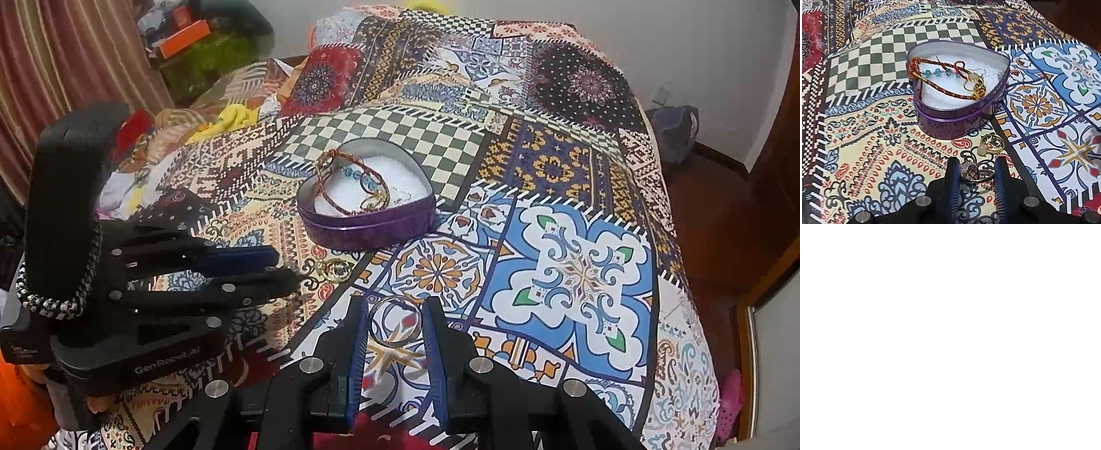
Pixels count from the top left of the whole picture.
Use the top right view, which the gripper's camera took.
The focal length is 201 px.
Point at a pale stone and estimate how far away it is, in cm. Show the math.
Pixel: (991, 146)
Edges: (978, 145), (1003, 143)
Size in the image = √((1003 − 978)² + (145 − 143)²) = 25 px
Real size ≈ 2.1 cm
Depth = focal length × real size / size in the image = 201 × 2.1 / 25 = 16.9 cm
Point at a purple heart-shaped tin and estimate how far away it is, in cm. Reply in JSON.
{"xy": [945, 125], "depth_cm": 14.9}
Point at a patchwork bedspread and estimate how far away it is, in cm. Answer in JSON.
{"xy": [1076, 85], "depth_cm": 21.2}
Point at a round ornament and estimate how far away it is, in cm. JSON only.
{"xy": [975, 174], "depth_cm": 14.3}
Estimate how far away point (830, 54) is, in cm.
36.2
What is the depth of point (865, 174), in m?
0.133
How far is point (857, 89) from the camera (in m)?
0.187
